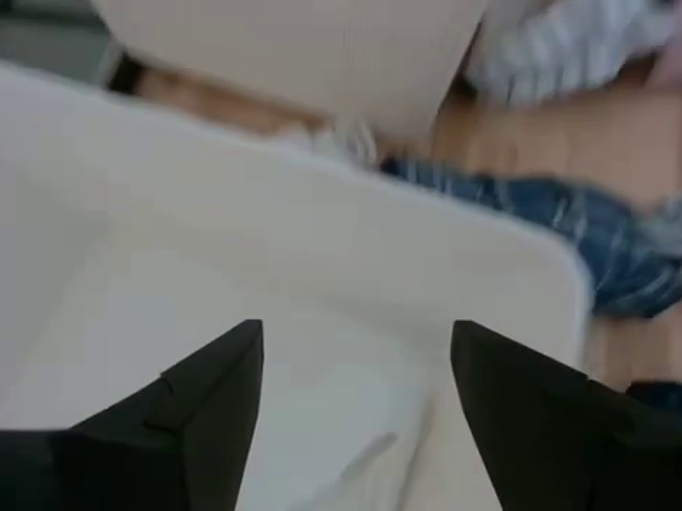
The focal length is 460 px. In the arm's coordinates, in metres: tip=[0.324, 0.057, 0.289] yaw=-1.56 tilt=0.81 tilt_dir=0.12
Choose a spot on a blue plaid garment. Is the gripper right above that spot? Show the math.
Blue plaid garment: at (640, 283)
Spot straight below the gripper: (374, 441)
Gap right in the image ≈ 0.193 m
Gap up in the image ≈ 0.095 m
Image right, in the arm's axes = (cos(yaw), sin(yaw)) = (cos(-1.56), sin(-1.56)) = (0.011, -1.000)
Image up, in the arm's axes = (-sin(yaw), cos(yaw)) = (1.000, 0.011)
Move = gap right × image right + gap up × image up = 0.193 × (0.011, -1.000) + 0.095 × (1.000, 0.011) = (0.097, -0.192) m
Target = tip + move = (0.324, 0.057) + (0.097, -0.192) = (0.421, -0.135) m
Distance to move = √(0.097² + (-0.192)²) = 0.215 m
Lined up (within 0.02 m)? 0.215 ≥ 0.02, so no
